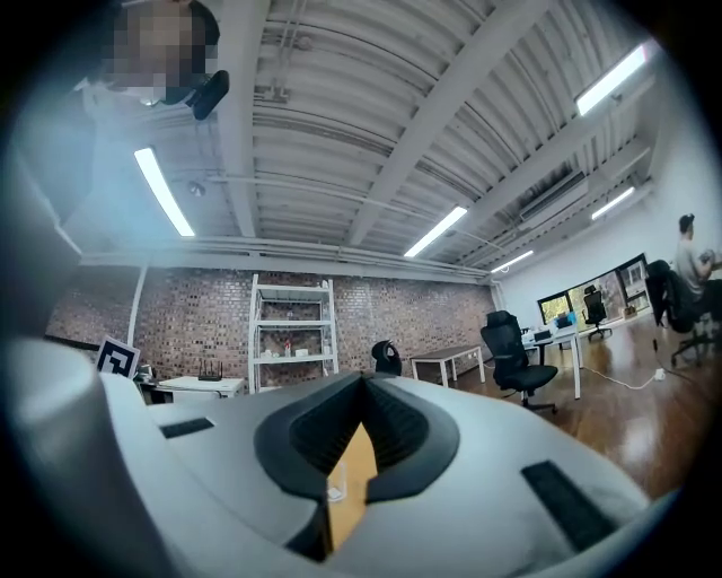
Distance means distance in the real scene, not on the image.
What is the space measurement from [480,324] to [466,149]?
4.242 m

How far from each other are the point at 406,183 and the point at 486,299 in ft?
15.210

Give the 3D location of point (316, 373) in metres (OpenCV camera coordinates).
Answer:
(-0.678, 1.292, 2.249)

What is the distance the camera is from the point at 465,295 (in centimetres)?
426.6

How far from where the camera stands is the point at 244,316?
2.143m

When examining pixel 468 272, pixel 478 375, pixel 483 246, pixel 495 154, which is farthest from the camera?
pixel 468 272

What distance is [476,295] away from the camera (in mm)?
4493

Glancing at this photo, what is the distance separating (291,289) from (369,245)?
1.863 metres

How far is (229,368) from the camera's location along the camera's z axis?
1815 mm

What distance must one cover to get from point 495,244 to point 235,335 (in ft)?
16.673

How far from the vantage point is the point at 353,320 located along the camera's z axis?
2.779 meters

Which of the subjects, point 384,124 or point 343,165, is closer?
point 384,124

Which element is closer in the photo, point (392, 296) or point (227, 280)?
point (227, 280)

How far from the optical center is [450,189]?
2066 millimetres

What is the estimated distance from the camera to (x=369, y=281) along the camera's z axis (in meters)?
3.183

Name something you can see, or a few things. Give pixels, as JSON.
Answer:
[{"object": "glass", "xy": [335, 488]}]

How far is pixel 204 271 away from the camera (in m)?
2.086

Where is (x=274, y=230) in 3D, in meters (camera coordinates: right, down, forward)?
(-1.437, -0.850, 2.521)
